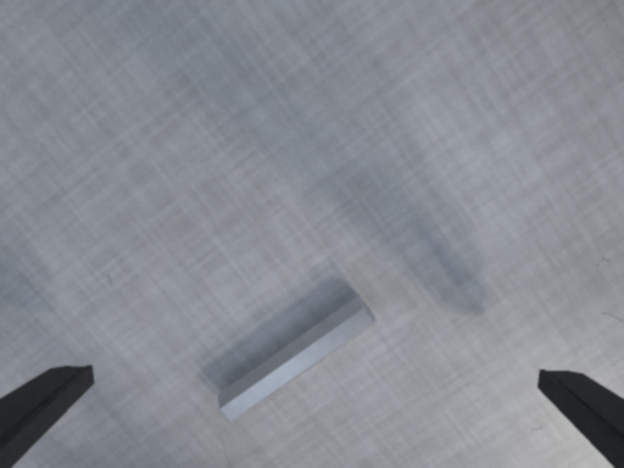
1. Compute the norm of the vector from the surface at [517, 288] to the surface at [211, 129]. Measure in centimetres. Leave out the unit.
8.2
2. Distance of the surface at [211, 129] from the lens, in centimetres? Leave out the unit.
8.8
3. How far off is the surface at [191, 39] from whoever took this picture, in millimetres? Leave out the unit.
85
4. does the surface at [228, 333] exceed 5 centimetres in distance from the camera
Yes
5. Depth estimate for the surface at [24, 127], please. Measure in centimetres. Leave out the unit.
8.9
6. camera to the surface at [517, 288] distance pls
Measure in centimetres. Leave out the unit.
9.4
